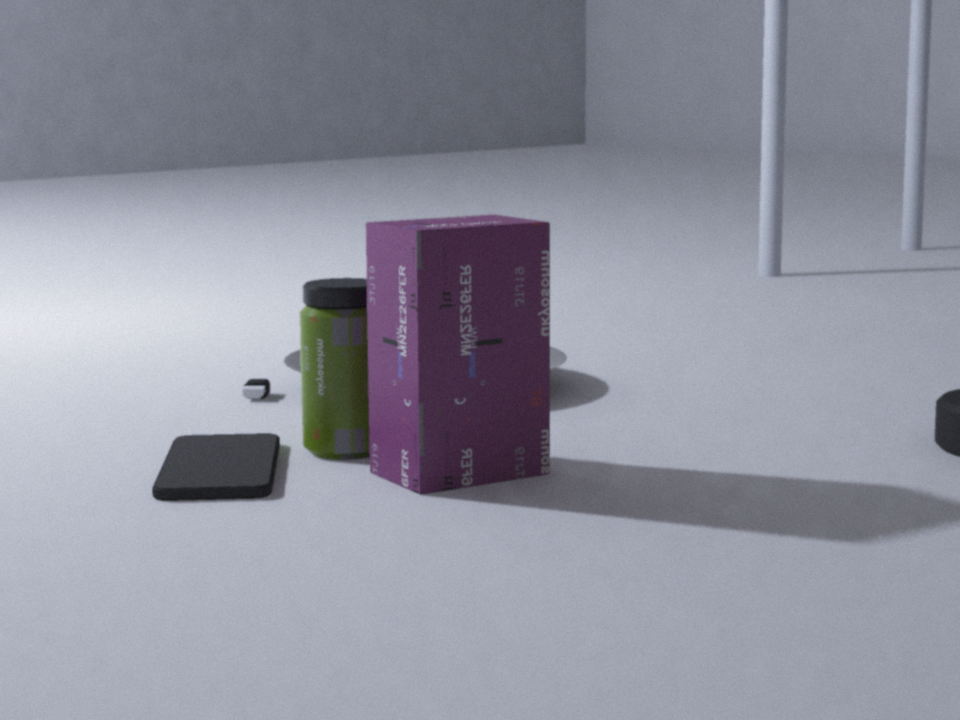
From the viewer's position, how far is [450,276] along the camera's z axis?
1.028 m

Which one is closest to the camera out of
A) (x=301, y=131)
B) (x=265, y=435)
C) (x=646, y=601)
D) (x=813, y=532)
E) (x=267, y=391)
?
(x=646, y=601)

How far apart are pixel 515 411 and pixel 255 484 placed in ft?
0.566

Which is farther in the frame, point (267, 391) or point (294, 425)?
point (267, 391)

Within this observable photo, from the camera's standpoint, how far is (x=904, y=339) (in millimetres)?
1611

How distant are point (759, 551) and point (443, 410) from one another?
0.750ft

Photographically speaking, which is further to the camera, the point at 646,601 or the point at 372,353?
the point at 372,353

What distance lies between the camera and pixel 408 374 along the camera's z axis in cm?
103.7

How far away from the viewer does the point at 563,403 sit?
4.323 feet

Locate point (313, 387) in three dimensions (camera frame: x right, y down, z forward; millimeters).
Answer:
(-113, 19, 1126)

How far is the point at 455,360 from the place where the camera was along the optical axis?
103.9cm

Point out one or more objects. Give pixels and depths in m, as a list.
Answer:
- box (458, 350): 1.039 m
- jar (335, 368): 1.117 m

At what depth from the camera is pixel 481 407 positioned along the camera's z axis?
1.054m

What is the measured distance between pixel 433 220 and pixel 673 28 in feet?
14.071

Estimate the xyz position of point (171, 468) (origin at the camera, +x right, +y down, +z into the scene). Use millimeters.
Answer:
(-201, 71, 1078)

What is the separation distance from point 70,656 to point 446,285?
0.364 metres

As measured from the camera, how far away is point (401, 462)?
1.056 metres

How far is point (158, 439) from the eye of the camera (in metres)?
1.199
